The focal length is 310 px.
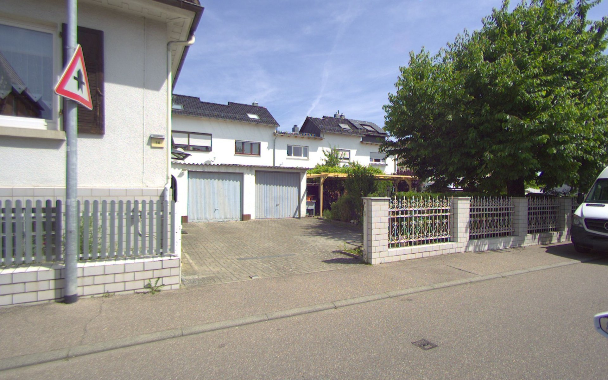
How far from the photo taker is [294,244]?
8820mm

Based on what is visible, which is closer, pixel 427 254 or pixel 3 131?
pixel 3 131

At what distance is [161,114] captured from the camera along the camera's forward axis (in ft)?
18.8

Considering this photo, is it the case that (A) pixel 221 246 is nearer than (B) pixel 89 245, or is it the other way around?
(B) pixel 89 245

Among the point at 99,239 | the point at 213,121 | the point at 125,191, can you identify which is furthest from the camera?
the point at 213,121

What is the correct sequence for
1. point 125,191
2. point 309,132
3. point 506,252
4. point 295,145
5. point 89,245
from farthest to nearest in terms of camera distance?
point 295,145 → point 309,132 → point 506,252 → point 125,191 → point 89,245

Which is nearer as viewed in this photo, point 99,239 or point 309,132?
point 99,239

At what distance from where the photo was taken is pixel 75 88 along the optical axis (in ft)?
13.4

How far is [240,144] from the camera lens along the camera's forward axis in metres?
29.0

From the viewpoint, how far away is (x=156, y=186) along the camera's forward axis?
18.8 feet

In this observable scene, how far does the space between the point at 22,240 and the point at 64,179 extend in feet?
3.37

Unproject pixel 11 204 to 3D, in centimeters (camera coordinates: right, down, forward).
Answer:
(-376, 14, 398)

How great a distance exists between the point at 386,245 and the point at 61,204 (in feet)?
20.0

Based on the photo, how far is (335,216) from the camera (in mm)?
13958

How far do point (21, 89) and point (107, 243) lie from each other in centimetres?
268

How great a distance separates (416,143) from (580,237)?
15.9 feet

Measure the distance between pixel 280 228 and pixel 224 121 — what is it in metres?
18.5

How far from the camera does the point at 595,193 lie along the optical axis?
965cm

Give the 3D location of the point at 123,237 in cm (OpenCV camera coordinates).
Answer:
(-265, 62, 453)

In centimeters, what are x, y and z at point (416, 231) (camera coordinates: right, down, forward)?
(310, 107, 877)

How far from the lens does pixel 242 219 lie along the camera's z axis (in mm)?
14688

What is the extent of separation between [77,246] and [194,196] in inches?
356

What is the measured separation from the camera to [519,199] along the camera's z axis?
9.63 metres
